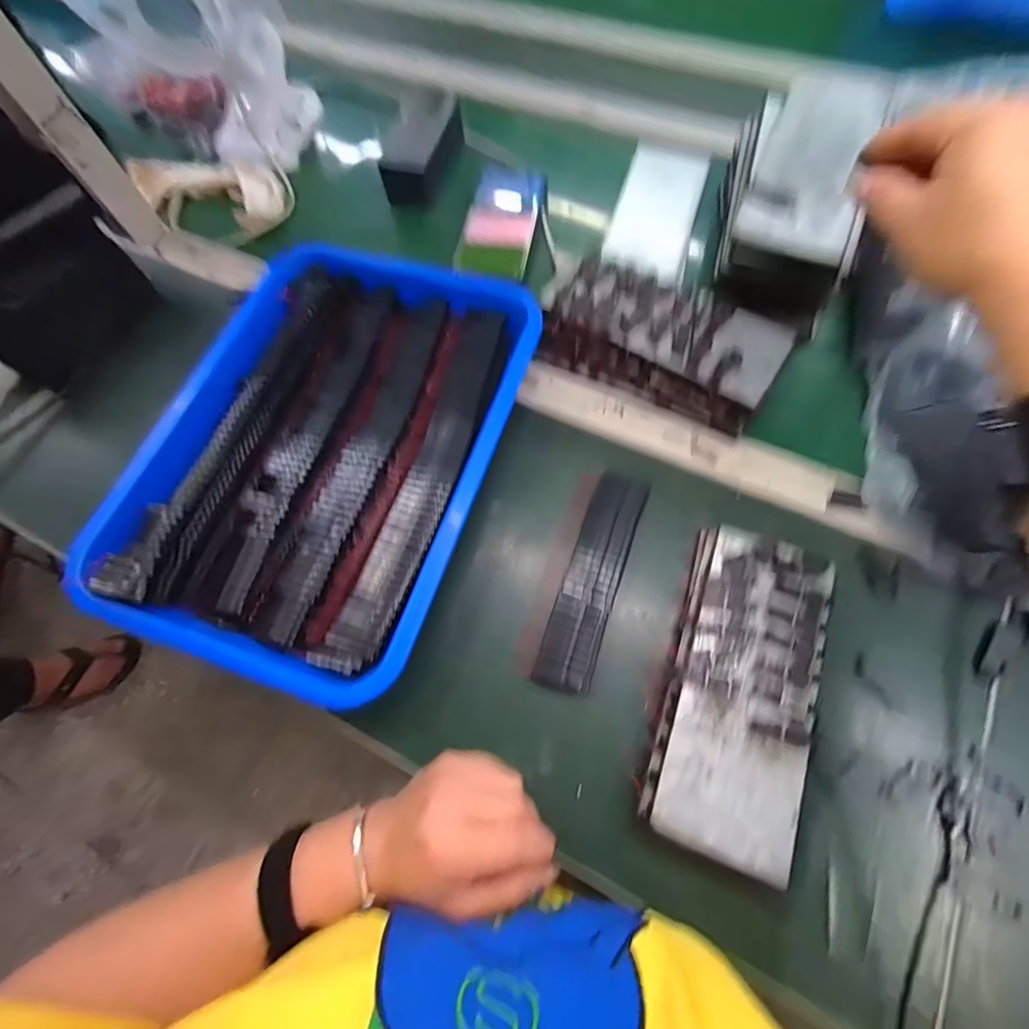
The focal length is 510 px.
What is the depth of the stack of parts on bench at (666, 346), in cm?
42.9
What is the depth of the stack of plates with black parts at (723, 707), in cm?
33.6
